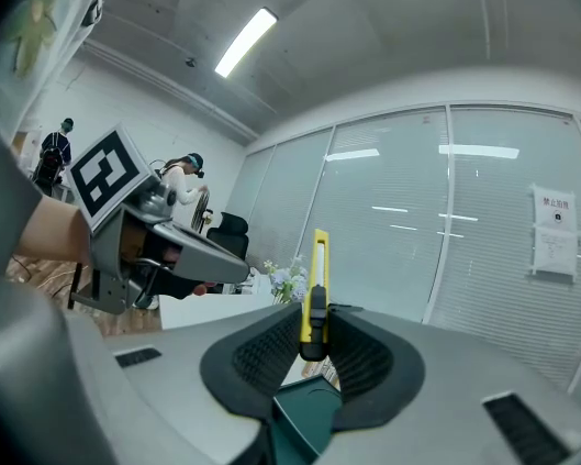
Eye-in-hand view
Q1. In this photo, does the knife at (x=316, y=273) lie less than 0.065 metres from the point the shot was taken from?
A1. no

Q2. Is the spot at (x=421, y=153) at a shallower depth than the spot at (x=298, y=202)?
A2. yes

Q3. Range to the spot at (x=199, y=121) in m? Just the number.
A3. 2.8

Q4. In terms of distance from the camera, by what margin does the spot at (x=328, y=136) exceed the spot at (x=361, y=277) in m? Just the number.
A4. 0.6

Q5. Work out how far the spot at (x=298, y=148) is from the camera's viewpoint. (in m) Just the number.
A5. 2.0

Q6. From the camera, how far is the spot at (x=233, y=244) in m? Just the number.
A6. 1.6

